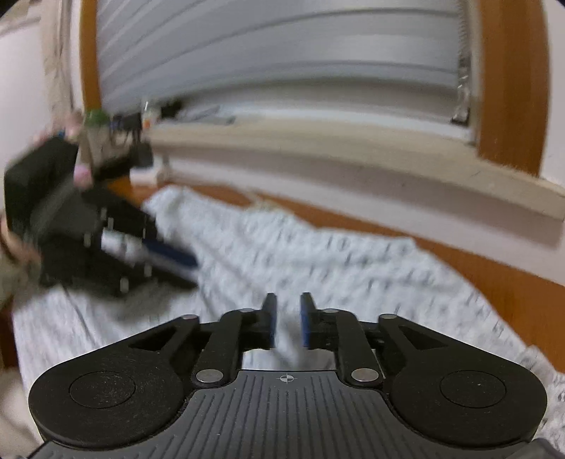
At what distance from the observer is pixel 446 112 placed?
0.287 meters

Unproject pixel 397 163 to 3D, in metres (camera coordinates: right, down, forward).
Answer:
(0.111, -0.071, 0.245)

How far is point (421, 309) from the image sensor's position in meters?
0.160

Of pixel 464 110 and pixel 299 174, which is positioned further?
pixel 299 174

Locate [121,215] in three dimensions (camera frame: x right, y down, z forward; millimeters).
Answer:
(-164, -18, 227)

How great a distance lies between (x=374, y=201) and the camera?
320mm

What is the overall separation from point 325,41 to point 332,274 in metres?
0.334

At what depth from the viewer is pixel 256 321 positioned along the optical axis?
94 millimetres

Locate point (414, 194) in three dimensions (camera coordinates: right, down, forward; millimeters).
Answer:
(150, -46, 284)

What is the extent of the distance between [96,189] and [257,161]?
25.6 cm

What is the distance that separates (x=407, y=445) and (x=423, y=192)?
0.291m

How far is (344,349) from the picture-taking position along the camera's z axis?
0.067m

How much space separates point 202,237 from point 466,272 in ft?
0.969

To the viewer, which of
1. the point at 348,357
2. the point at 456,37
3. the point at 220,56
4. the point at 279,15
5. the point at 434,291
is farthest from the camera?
the point at 220,56

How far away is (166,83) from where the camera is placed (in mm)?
568

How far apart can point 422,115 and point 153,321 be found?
40.2 cm

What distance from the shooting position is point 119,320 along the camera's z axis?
0.189m

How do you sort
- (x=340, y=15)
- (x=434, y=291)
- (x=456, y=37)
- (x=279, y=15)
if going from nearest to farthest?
(x=434, y=291) → (x=456, y=37) → (x=340, y=15) → (x=279, y=15)

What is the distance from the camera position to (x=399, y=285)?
18.6 cm

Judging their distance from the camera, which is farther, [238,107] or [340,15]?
[238,107]

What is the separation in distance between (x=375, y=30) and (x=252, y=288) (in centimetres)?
35.7

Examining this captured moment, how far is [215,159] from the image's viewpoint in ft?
1.562

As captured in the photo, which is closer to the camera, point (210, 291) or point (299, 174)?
point (210, 291)
